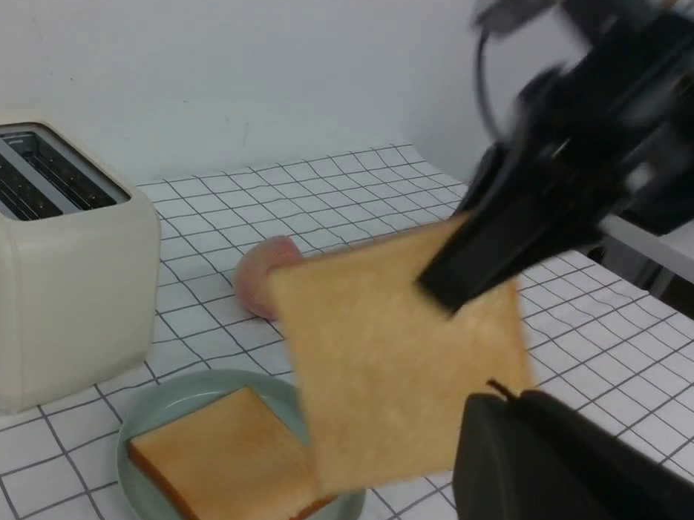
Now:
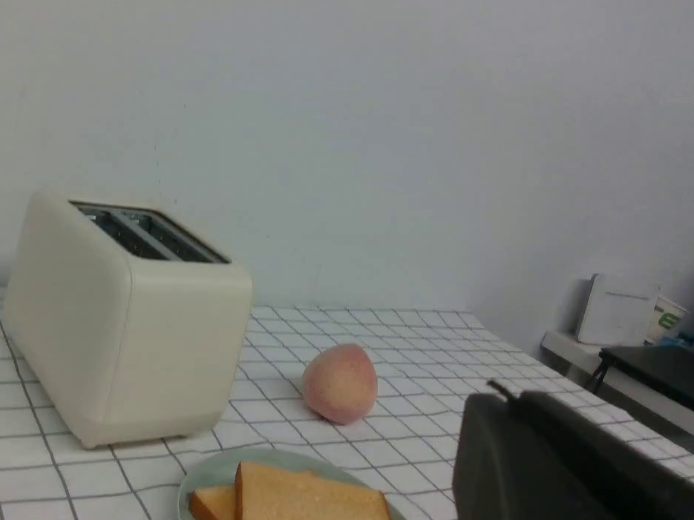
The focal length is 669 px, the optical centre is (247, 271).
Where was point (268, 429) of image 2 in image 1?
[202, 343]
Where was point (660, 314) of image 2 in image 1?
hidden
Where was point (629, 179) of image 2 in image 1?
out of view
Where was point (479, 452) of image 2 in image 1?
on the gripper
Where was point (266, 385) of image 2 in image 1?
[198, 285]
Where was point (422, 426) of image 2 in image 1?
hidden
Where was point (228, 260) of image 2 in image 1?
[128, 193]
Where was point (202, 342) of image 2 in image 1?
[112, 295]
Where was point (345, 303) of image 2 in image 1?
[278, 160]
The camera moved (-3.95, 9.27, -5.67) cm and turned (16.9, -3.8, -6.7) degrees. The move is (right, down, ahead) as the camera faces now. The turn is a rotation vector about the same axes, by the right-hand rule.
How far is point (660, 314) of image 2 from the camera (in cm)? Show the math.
In image 1: hidden, so can't triangulate
Estimated depth ≈ 148.1 cm
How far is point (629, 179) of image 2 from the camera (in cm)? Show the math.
In image 1: out of view, so can't triangulate
Estimated depth ≈ 127.3 cm
